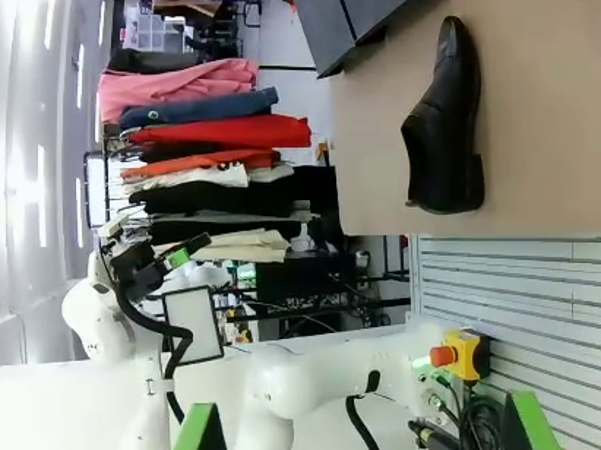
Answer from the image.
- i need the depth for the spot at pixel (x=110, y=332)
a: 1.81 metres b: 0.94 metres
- b
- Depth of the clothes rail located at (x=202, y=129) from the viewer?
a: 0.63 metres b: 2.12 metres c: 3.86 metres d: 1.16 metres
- b
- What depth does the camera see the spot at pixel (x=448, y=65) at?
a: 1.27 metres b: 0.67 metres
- b
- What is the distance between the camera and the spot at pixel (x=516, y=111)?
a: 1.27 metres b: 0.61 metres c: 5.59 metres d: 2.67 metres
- b
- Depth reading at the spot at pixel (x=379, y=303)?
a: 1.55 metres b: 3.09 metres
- b
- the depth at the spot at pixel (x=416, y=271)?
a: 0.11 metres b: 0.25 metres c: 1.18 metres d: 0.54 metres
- c
